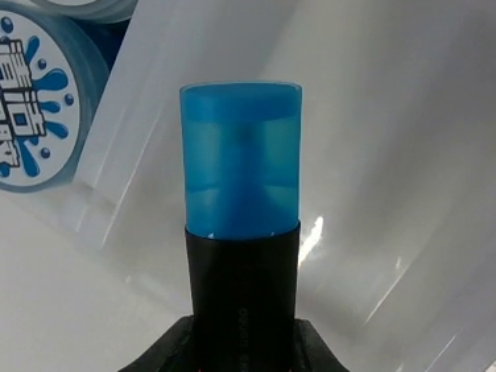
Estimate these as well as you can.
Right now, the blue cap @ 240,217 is 0.045 meters from the gripper tips.
